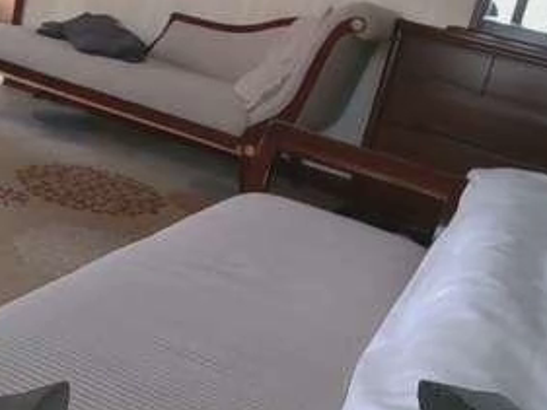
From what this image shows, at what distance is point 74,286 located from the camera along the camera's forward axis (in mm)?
1002

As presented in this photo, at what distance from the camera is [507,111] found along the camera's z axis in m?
3.047

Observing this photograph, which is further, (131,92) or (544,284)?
(131,92)

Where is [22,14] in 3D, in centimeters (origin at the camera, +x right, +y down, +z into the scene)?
(-138.7, -105.5, 415.8)

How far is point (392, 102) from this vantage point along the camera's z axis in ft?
10.426

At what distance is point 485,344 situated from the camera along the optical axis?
0.703 meters

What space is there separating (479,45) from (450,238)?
6.416 ft

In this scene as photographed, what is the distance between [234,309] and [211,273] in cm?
11.9

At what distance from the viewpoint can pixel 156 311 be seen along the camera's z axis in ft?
3.236

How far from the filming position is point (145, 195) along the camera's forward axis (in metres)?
2.919

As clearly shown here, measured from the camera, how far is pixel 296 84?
9.837ft

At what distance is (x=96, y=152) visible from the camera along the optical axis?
3.323m

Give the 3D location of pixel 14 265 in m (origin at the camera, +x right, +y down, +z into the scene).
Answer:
(-0.704, 0.165, 2.036)

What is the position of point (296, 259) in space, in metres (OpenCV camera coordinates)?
(0.038, 0.094, 1.321)

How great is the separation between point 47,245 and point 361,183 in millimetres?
1510

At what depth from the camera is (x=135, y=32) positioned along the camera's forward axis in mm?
3960

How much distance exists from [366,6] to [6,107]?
1.848 metres

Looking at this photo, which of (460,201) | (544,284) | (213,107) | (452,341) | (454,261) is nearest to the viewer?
(452,341)

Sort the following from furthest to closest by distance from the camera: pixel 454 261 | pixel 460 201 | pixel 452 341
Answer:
1. pixel 460 201
2. pixel 454 261
3. pixel 452 341

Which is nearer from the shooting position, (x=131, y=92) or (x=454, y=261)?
(x=454, y=261)

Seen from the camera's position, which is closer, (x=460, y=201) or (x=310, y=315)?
(x=310, y=315)

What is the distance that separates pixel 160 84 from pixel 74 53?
0.469 meters

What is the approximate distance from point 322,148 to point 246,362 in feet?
2.891
